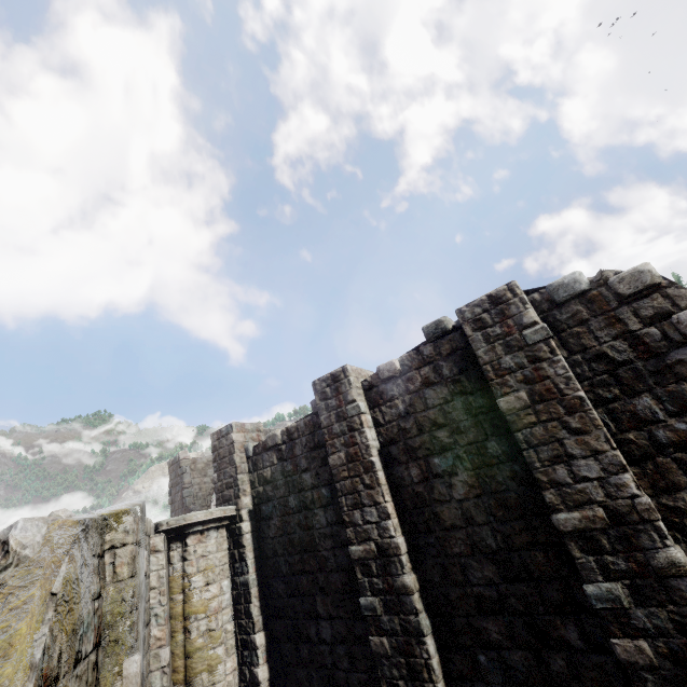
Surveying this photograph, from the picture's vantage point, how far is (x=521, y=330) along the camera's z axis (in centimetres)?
648

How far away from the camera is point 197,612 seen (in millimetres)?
8414

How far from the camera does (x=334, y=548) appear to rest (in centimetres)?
840

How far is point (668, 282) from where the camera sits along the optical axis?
566 cm

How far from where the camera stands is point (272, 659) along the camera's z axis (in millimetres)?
8876

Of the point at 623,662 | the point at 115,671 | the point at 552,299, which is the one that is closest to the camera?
the point at 115,671

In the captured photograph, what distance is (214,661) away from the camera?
8.14 m

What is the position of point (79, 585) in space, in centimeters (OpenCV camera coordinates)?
(-232, 213, 303)

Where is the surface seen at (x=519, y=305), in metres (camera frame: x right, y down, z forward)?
(3.36, -0.71, 6.59)

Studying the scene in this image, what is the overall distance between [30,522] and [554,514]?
6740 millimetres

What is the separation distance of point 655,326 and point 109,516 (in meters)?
8.39

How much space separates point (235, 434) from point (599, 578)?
9.55 meters

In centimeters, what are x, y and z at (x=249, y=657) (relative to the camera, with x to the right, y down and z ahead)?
(-240, 807, 884)

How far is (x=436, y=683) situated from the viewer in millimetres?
6115

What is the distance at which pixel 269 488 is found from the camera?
10.2 meters

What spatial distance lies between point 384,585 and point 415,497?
5.94 ft

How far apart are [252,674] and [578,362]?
1057 cm

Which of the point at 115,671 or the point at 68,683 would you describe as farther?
the point at 115,671

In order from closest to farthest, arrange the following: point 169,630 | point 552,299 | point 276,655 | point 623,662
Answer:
point 623,662
point 552,299
point 169,630
point 276,655

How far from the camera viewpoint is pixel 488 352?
6.76 m

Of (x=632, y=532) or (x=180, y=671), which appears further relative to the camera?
(x=180, y=671)

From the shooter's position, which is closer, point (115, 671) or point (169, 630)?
point (115, 671)

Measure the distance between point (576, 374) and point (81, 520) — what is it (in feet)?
23.9
